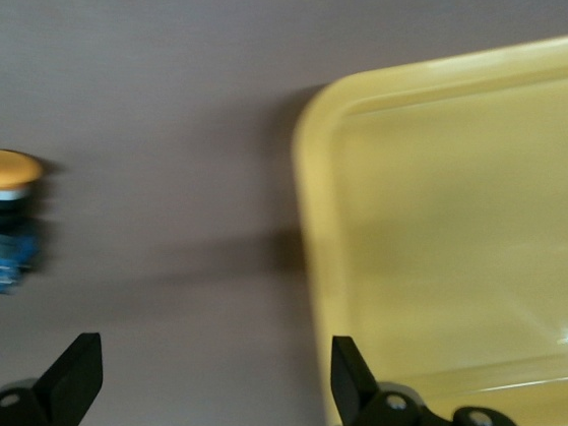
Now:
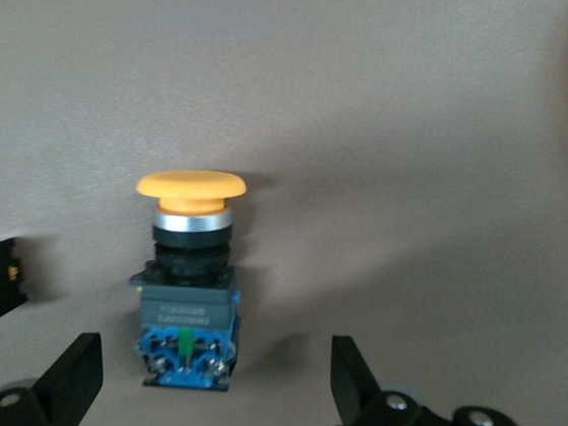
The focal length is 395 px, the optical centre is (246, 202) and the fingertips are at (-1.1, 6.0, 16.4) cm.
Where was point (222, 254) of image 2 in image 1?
[14, 214]
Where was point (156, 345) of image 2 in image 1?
out of view
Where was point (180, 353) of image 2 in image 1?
out of view
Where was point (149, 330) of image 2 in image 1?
out of view
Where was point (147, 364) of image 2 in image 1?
out of view
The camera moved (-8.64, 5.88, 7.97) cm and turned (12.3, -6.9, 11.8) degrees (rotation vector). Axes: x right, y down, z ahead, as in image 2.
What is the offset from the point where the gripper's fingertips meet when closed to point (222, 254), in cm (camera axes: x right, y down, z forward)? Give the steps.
In image 1: (14, 214)
Lens distortion: small
With the camera's turn undone = (14, 214) rotated by (-12.3, 6.9, -11.8) degrees = (81, 339)
Parallax in x = 81 − 222 = -141 px
Pixels from centre = 81 − 246 = -165 px
Depth = (focal length × move right − pixels from centre × move ahead) ÷ parallax = (395 × (-8.64) − (-165) × 7.97) ÷ (-141) = (-3412.8 − (-1315.05)) ÷ (-141) = -2097.75 ÷ (-141) = 14.9 cm
Right of the camera = (x − centre x) × depth ÷ focal length = (222 − 246) × 14.9 ÷ 395 = -0.9 cm
Down from the camera = (y − centre y) × depth ÷ focal length = (254 − 202) × 14.9 ÷ 395 = 2.0 cm
From the fingertips = (right, down, depth) − fingertips = (-0.9, 2.0, 14.9) − (-1.1, 6.0, 16.4) = (0.2, -4.0, -1.5) cm
Would closing now pinch that exact spot? no
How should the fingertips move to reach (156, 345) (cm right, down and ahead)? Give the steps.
In image 1: out of view, so can't triangulate
Estimated depth ≈ 14.7 cm
Right of the camera = (x − centre x) × depth ÷ focal length = (156 − 246) × 14.7 ÷ 395 = -3.3 cm
Down from the camera = (y − centre y) × depth ÷ focal length = (345 − 202) × 14.7 ÷ 395 = 5.3 cm
From the fingertips = (right, down, depth) − fingertips = (-3.3, 5.3, 14.7) − (-1.1, 6.0, 16.4) = (-2.2, -0.7, -1.7) cm
Would closing now pinch that exact spot? maybe
